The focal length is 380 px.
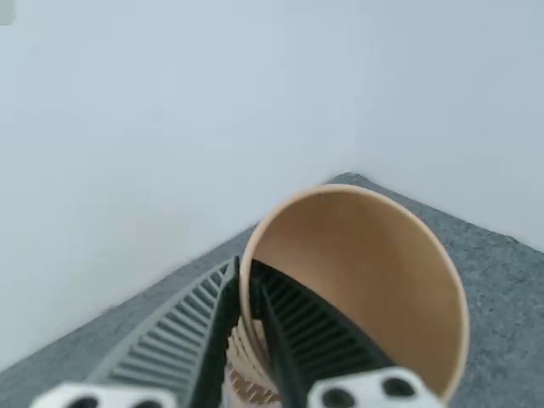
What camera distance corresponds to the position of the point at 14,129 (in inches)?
13.61

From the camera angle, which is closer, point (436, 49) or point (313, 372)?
point (313, 372)

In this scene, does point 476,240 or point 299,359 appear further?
point 476,240

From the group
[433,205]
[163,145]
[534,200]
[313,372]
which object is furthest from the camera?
[433,205]

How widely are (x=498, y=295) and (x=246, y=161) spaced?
38.5cm

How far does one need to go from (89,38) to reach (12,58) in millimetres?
69

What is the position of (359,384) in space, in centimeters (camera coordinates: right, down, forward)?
(1.7, 3.4, 7.3)

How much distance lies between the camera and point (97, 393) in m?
0.071

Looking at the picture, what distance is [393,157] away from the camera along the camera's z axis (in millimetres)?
703

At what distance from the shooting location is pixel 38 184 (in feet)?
1.233

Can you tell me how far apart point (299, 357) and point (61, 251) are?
1.326ft

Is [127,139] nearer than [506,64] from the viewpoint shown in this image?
Yes

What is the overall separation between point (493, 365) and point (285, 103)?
16.69 inches

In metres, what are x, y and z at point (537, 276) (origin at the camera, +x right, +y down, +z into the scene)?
(0.374, 0.099, 0.538)

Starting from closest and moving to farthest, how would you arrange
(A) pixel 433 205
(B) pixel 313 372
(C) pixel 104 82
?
1. (B) pixel 313 372
2. (C) pixel 104 82
3. (A) pixel 433 205

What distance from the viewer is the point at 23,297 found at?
15.99 inches

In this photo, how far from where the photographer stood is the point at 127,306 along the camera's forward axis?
0.486 m

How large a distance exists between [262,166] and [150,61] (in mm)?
230

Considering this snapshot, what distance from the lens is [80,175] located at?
15.75 inches

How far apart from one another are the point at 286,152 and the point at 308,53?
0.495 feet

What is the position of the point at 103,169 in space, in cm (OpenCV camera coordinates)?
(-18.0, -3.9, 41.4)

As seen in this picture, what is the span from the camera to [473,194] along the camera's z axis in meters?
0.621

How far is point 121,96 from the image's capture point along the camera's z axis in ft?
1.310
